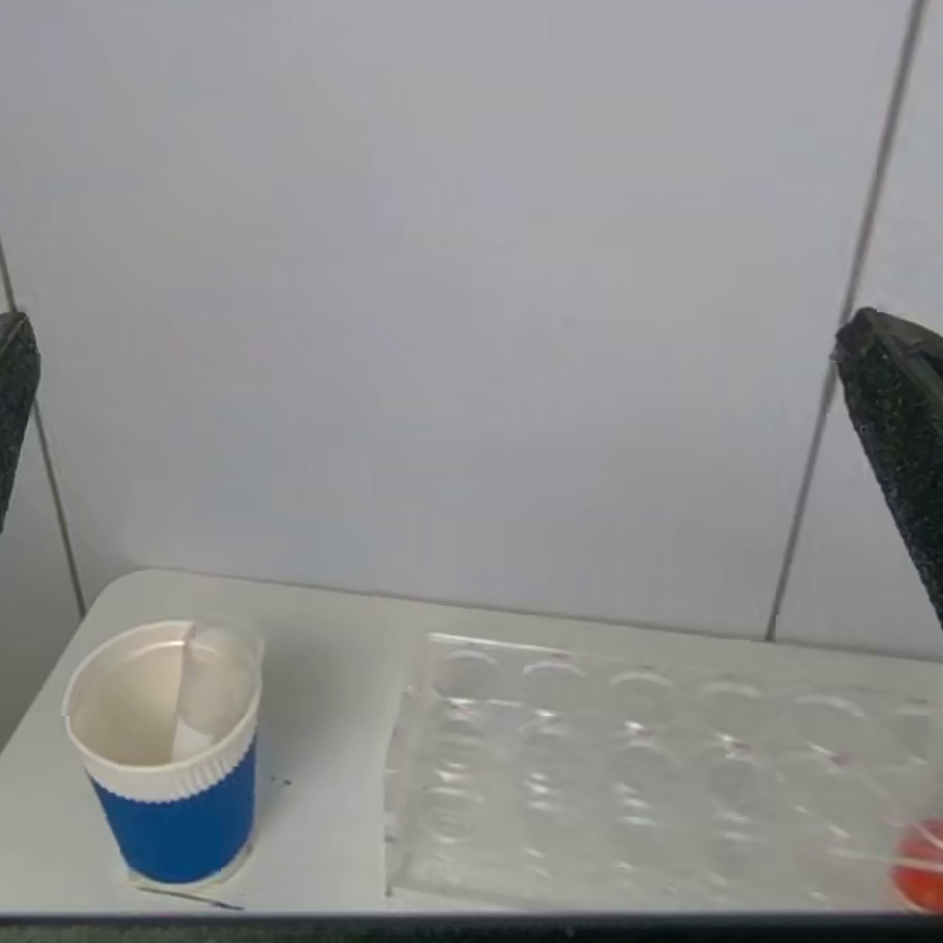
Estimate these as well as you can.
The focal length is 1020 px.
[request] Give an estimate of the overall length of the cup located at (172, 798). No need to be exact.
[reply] 107 mm
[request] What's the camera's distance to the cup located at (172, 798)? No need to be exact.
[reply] 393 mm
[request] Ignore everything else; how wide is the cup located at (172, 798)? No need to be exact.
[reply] 71 mm
